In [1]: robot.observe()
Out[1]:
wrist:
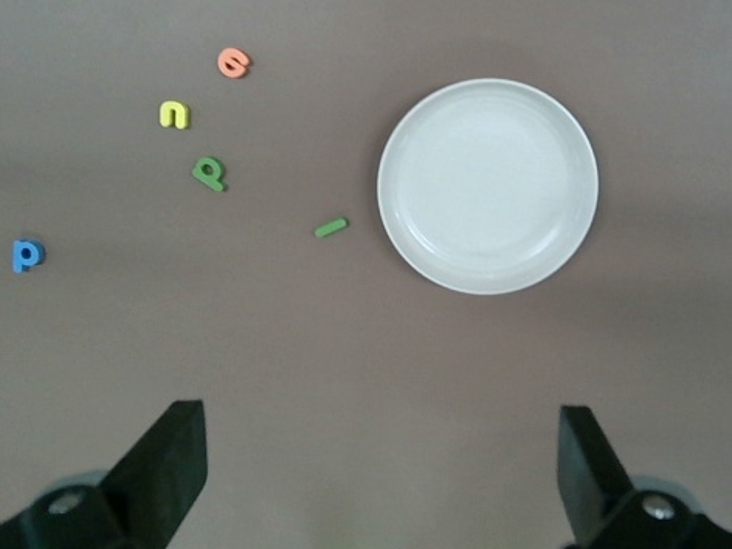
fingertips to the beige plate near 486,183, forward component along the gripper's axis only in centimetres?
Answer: 40.1
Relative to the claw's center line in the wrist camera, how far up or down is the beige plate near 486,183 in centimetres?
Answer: 2.8 up
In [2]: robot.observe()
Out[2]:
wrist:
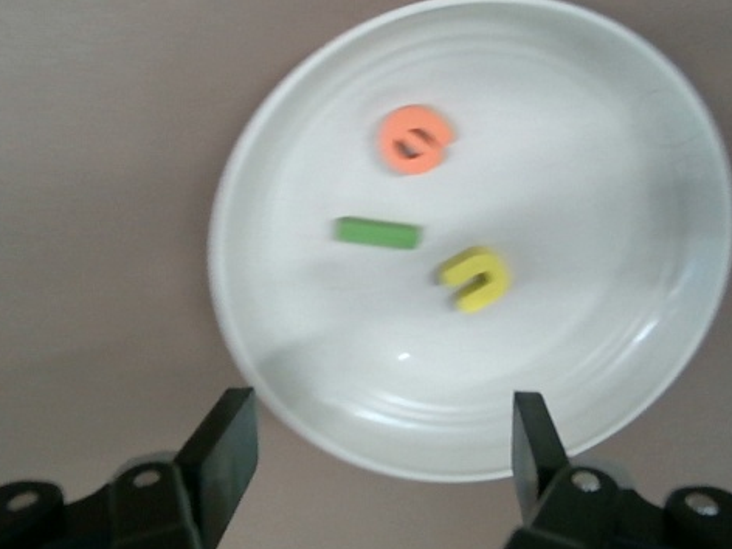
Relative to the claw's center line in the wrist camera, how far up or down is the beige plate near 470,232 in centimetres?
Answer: 3.7 up
